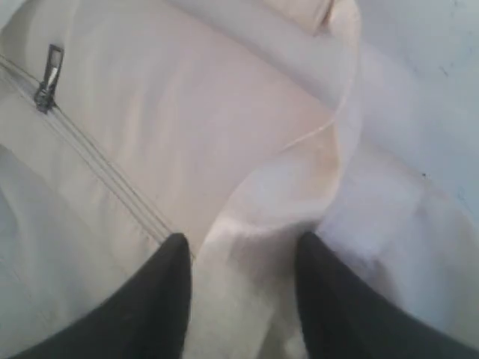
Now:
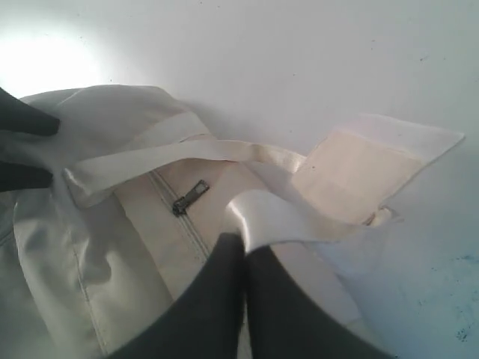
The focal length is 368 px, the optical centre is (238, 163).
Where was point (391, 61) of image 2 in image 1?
out of view
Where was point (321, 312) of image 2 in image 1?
on the gripper
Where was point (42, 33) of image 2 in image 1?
out of view
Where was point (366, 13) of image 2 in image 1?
out of view
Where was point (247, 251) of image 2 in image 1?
on the gripper
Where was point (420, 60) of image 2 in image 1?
out of view
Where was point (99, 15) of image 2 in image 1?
out of view
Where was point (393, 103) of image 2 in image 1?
out of view
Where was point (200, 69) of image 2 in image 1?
out of view
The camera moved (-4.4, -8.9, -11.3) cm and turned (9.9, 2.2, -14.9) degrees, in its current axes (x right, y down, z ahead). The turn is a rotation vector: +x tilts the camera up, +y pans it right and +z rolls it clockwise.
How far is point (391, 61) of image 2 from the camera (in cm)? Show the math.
In image 1: out of view, so can't triangulate
Depth by eye ≈ 31.4 cm
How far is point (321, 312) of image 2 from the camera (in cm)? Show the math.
In image 1: it moves with the camera, so can't triangulate
Depth by eye ≈ 7.5 cm
